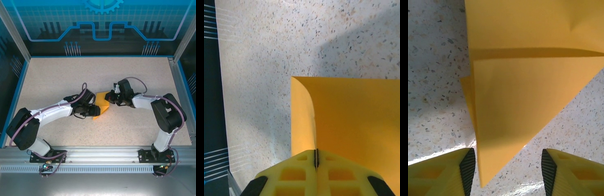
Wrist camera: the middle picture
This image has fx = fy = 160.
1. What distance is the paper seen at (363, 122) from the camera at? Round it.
5 inches
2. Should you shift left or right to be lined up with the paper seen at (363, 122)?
right
